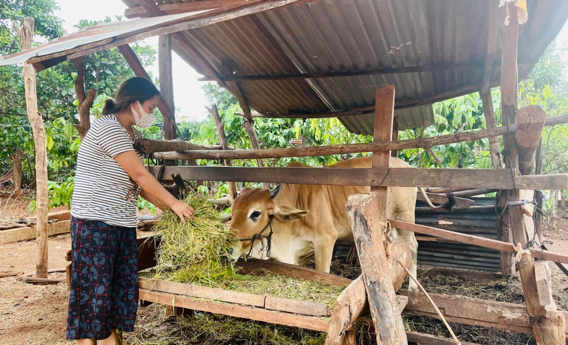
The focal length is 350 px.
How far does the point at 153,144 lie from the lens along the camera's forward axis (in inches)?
133

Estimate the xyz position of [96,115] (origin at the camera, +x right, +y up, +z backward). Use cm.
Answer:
(-505, 154, -938)

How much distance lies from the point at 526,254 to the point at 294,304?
6.33ft

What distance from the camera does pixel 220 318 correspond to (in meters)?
4.16

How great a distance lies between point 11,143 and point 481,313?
1479cm

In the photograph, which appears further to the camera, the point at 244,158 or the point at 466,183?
the point at 244,158

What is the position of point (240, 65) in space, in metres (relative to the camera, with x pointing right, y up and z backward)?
(-0.60, 1.46, -4.75)

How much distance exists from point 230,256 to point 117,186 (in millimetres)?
1190

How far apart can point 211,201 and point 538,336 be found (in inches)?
119

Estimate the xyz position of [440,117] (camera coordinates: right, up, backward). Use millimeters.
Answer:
(3279, 1141, -7262)

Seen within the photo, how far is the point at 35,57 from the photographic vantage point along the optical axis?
2.85 m

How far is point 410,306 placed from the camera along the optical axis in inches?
123

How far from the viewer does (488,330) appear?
3967 mm

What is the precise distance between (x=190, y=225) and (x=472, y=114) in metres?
6.90

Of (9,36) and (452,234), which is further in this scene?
(9,36)

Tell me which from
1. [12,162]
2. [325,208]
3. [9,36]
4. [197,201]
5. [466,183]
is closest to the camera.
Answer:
[466,183]

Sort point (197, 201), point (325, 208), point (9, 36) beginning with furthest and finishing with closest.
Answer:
point (9, 36) → point (325, 208) → point (197, 201)

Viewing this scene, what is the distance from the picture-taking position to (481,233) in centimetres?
591

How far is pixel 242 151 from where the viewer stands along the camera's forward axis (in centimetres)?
387

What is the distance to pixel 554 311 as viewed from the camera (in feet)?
8.69

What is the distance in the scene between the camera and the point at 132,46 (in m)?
14.2

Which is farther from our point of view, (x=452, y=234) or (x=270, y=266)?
(x=270, y=266)

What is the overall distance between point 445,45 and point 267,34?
1.91 m
